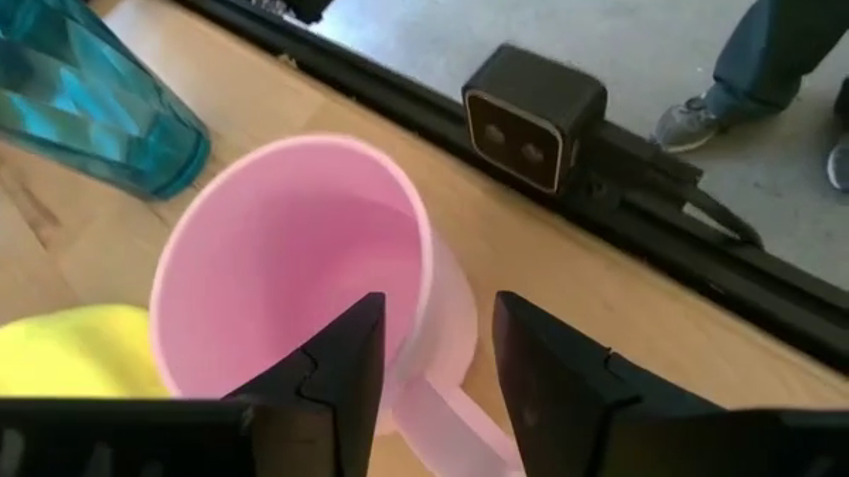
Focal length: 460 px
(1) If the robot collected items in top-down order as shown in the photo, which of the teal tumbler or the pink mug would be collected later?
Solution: the pink mug
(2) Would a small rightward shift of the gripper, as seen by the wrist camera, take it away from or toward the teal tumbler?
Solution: away from
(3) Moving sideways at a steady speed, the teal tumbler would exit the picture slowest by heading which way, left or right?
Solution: right
